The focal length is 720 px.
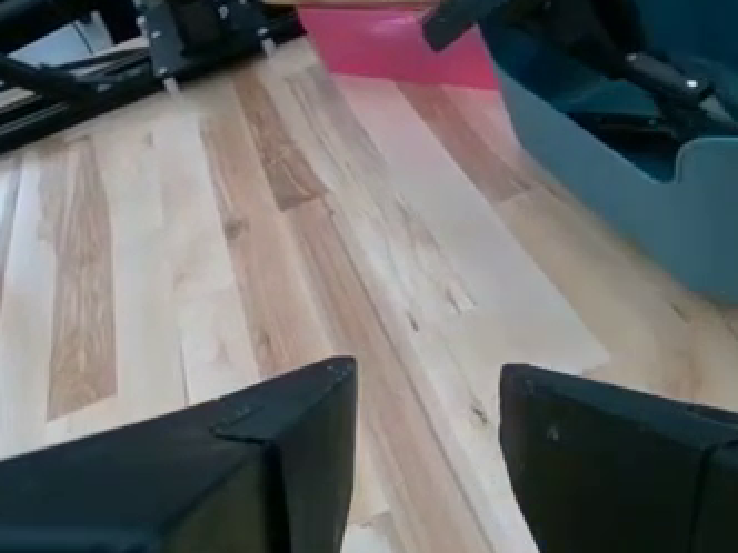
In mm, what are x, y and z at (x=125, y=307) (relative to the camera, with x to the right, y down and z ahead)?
(-168, 21, 496)

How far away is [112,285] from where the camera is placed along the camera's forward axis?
0.519m

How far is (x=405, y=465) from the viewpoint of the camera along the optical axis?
0.346 m

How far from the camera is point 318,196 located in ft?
1.739

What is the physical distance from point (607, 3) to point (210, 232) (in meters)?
0.311

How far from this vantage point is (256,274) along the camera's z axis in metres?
0.484

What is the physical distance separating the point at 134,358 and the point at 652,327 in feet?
1.007

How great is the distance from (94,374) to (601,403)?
1.401 feet

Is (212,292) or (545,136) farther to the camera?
(212,292)

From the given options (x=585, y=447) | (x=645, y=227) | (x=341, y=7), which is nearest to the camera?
(x=585, y=447)

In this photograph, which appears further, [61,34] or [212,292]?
[61,34]

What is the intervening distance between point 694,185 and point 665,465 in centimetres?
26.6

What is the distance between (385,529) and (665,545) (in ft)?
0.898

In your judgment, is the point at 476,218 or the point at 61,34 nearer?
the point at 476,218

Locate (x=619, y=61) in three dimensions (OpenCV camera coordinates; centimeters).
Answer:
(14.9, -12.9, 42.6)

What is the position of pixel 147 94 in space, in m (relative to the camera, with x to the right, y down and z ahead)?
(-0.232, -0.191, 0.748)

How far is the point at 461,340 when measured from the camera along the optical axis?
0.394m

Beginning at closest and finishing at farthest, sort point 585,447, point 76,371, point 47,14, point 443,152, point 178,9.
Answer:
point 585,447 < point 76,371 < point 443,152 < point 178,9 < point 47,14

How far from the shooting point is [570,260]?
0.416 m

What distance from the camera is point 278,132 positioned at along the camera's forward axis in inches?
24.38

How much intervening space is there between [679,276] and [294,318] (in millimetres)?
219

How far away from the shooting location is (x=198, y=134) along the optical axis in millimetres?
655

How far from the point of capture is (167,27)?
0.802 metres
